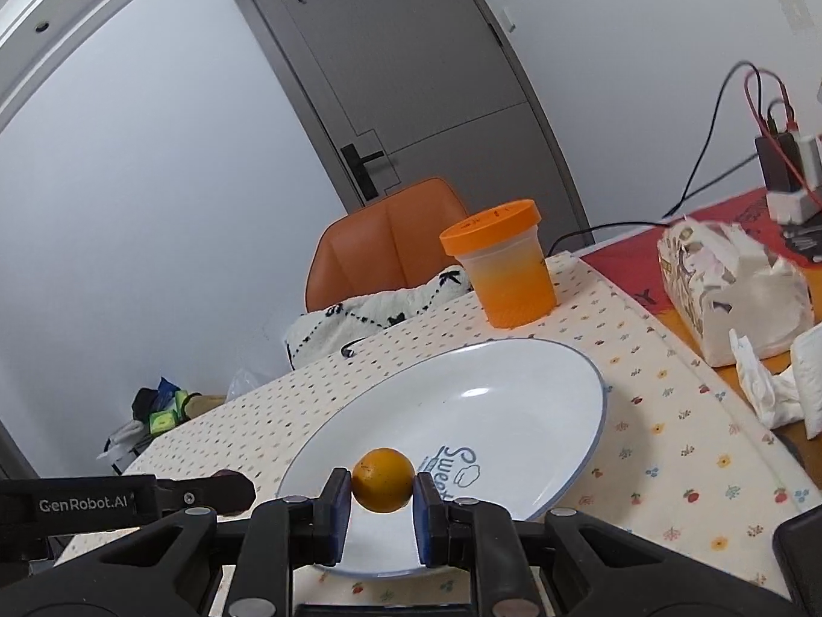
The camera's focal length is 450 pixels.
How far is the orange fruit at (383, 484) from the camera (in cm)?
14.1
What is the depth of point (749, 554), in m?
0.126
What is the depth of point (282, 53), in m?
1.413
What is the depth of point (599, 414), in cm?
19.6
